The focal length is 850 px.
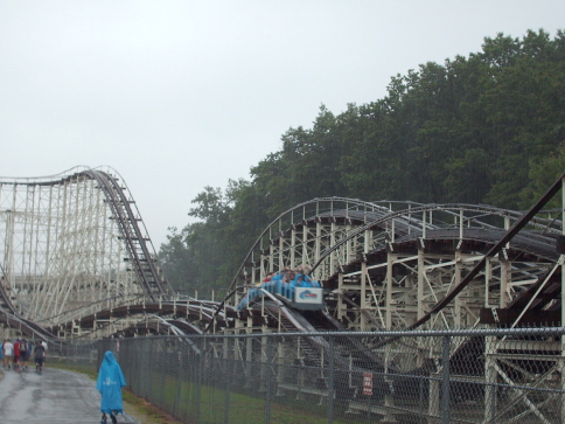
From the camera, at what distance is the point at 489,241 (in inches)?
841

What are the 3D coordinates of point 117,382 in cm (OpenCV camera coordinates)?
(-299, 309, 1529)

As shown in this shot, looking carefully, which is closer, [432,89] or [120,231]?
[120,231]

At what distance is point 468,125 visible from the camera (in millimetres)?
59196

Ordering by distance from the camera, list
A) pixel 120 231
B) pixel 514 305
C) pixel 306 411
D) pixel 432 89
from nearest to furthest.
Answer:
pixel 306 411, pixel 514 305, pixel 120 231, pixel 432 89

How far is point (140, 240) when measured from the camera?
55.7 meters

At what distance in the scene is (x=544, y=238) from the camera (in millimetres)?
20341

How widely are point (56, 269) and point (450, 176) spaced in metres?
28.0

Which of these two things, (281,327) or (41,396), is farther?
(281,327)

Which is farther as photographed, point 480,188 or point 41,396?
point 480,188

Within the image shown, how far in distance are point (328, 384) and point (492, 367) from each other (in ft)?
11.5

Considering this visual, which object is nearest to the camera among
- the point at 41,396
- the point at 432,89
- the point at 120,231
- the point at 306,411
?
the point at 306,411

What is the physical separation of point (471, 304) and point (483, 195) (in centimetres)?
3621

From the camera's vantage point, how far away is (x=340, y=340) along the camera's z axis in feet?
33.0

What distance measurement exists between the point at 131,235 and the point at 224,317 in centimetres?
2314

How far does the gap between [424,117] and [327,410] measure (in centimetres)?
5965

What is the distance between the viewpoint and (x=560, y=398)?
5502mm

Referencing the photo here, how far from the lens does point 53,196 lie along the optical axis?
58495 mm

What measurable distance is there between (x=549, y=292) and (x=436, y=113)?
2025 inches

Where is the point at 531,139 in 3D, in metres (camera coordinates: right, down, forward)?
(14.58, -4.24, 49.78)

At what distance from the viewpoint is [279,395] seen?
959 centimetres

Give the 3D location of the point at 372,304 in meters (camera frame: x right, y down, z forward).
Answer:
(3.39, 3.46, 31.82)

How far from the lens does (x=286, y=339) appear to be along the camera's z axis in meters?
11.7
